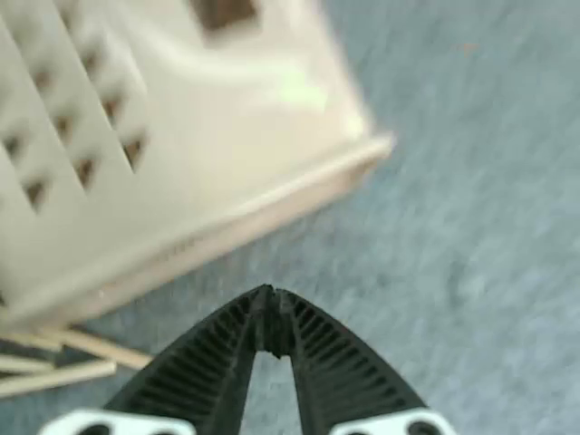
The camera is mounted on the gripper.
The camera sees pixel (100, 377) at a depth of 0.18 meters.
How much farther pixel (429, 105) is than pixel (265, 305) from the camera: 0.11 meters.
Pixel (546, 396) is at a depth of 0.21 meters.
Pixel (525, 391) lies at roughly 0.21 meters from the camera.
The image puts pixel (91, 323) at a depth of 0.19 meters.
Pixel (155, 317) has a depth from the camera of 0.19 meters.
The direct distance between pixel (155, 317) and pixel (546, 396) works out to 0.20 meters.
